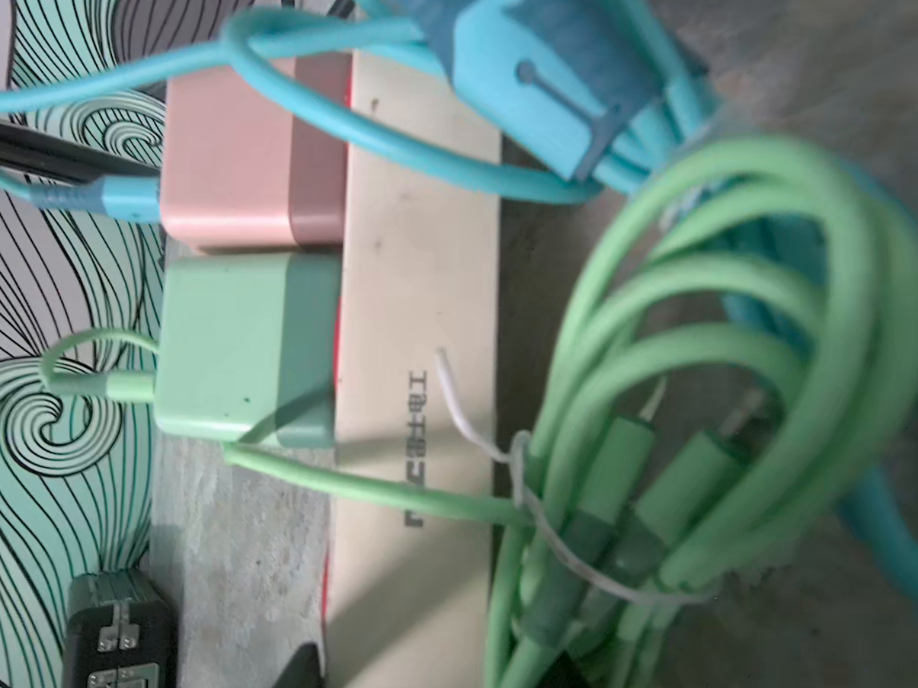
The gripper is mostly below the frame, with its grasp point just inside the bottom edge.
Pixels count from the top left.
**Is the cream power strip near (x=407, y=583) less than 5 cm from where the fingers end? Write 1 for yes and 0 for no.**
1

